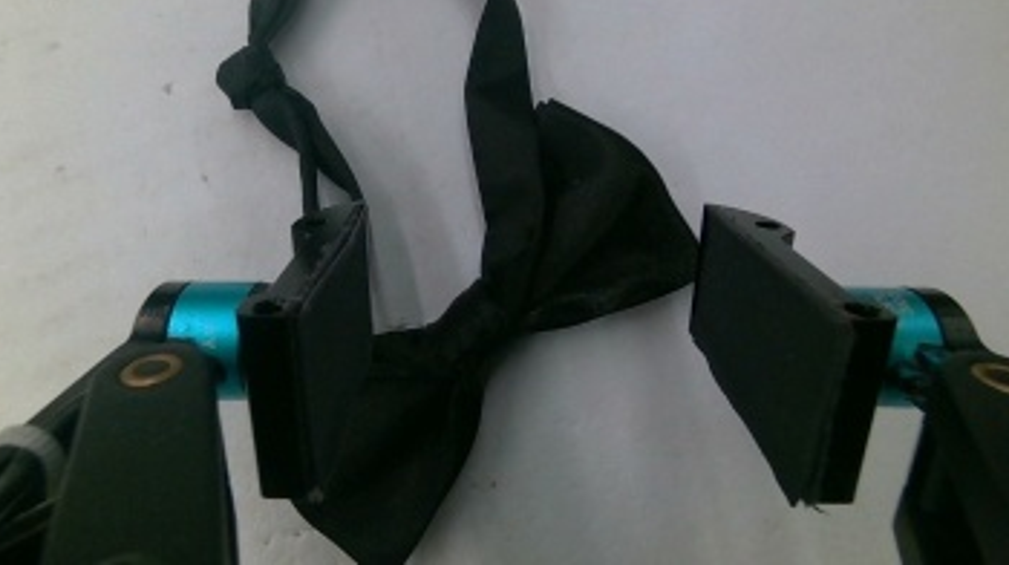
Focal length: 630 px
left or right: which way does the knot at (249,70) go to reach the black cloth at (589,249)?

right

Check this for me: is the knot narrower than 0.03 metres?

yes

To get the knot to the black cloth at (589,249), which way does it have to go in the frame: down or up?

down

